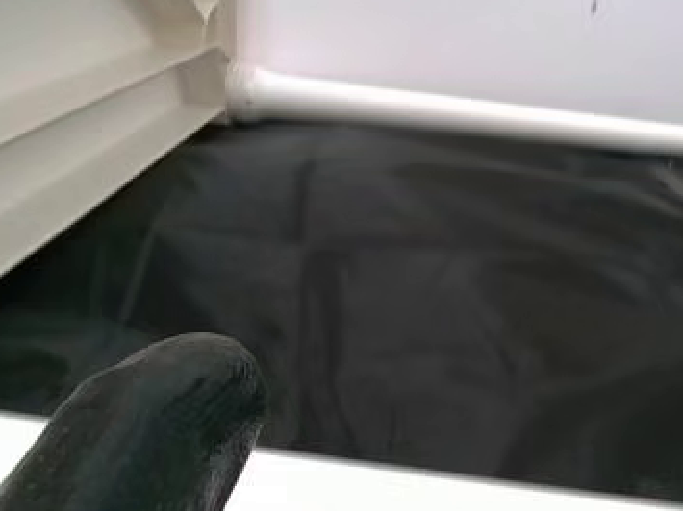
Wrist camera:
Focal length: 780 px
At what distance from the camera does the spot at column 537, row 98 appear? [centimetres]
64.9
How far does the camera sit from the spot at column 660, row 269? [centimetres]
36.9
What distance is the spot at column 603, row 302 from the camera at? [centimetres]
33.5
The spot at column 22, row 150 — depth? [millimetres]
367
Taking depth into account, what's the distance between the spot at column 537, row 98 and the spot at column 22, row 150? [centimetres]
42.9
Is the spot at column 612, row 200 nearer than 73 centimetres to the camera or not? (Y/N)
Y
